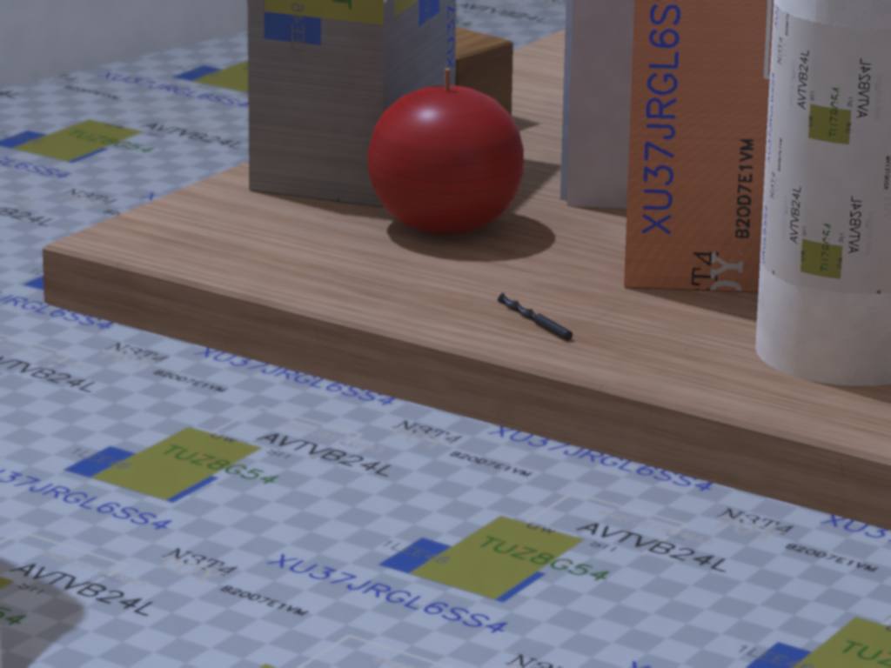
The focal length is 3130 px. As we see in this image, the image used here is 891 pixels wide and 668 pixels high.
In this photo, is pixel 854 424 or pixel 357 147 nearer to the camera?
pixel 854 424

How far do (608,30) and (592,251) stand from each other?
10.7 cm

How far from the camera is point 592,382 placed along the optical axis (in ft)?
4.177

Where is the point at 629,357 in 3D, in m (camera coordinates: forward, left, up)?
(1.300, -0.076, -0.010)

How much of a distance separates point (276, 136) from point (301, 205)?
0.116 ft

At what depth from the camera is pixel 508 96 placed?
1.600 m

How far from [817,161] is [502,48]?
1.211 ft

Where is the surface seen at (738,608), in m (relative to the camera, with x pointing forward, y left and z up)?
(2.766, -0.259, -0.243)

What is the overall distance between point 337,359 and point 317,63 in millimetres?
180

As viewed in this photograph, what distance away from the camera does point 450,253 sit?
141.6cm

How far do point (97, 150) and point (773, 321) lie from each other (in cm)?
275.0

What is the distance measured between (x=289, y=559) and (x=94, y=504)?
223 mm

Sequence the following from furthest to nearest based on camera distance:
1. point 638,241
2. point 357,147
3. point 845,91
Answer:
point 357,147 → point 638,241 → point 845,91

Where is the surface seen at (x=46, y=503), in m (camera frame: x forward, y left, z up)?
(2.955, 0.377, -0.160)

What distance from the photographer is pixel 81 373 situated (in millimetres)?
3261

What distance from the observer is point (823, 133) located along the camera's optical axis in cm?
124.0

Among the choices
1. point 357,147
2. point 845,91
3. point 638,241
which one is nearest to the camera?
point 845,91

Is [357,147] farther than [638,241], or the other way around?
[357,147]

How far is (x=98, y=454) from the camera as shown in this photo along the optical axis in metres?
3.064

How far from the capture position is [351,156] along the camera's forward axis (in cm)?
146.9

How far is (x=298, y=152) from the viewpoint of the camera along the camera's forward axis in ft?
4.849

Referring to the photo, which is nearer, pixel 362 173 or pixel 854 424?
pixel 854 424

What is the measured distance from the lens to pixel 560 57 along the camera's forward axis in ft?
5.627
